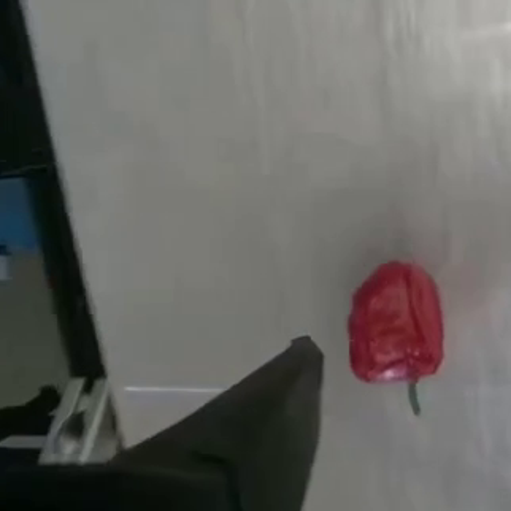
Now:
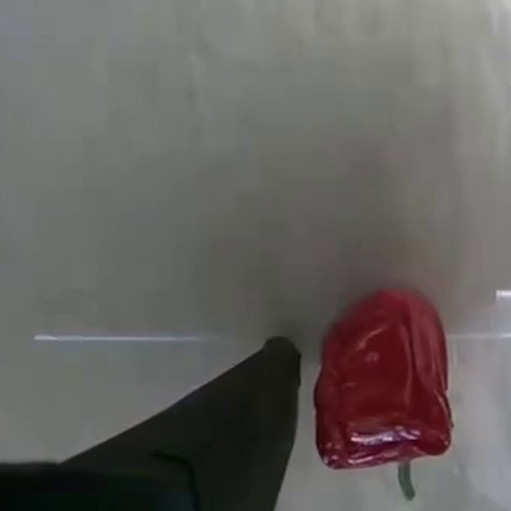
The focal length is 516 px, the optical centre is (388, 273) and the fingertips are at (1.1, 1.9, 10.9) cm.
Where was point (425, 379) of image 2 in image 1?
[418, 318]
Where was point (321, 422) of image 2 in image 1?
[353, 344]
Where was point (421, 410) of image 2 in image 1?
[421, 337]
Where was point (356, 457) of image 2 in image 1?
[377, 371]
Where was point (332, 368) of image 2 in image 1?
[360, 309]
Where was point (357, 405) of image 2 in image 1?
[377, 333]
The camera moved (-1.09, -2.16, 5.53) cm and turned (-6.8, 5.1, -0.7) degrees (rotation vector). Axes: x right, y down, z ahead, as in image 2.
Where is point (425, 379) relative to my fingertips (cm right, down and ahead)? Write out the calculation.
Same point in image 1: (418, 318)
Lens distortion: small
Corrected for the turn = (418, 318) rotated by (6.8, -5.1, 0.7) degrees = (372, 257)
Shift in y = 257 - 379 = -122 px
Pixels from centre = 257 - 273 = -16 px
Depth = (focal length * move down - pixels from centre * move ahead) / shift = (516 * (-2.16) - (-16) * 5.53) / (-122) = (-1114.56 - (-88.48)) / (-122) = -1026.08 / (-122) = 8.4 cm
Right of the camera = (x - centre x) * depth / focal length = (425 - 388) * 8.4 / 516 = 0.6 cm
Down from the camera = (y - centre y) * depth / focal length = (379 - 273) * 8.4 / 516 = 1.7 cm
From the fingertips = (right, down, depth) - fingertips = (0.6, 1.7, 8.4) - (1.1, 1.9, 10.9) = (-0.5, -0.2, -2.5) cm
Between the fingers? maybe
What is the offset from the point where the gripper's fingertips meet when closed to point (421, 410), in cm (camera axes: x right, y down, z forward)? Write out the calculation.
Same point in image 1: (421, 337)
Lens distortion: small
Corrected for the turn = (421, 337) rotated by (6.8, -5.1, 0.7) degrees = (374, 275)
Shift in y = 275 - 410 = -135 px
Pixels from centre = 275 - 273 = 2 px
Depth = (focal length * move down - pixels from centre * move ahead) / shift = (516 * (-2.16) - 2 * 5.53) / (-135) = (-1114.56 - 11.06) / (-135) = -1125.62 / (-135) = 8.3 cm
Right of the camera = (x - centre x) * depth / focal length = (421 - 388) * 8.3 / 516 = 0.5 cm
Down from the camera = (y - centre y) * depth / focal length = (410 - 273) * 8.3 / 516 = 2.2 cm
From the fingertips = (right, down, depth) - fingertips = (0.5, 2.2, 8.3) - (1.1, 1.9, 10.9) = (-0.6, 0.3, -2.6) cm
Between the fingers? maybe
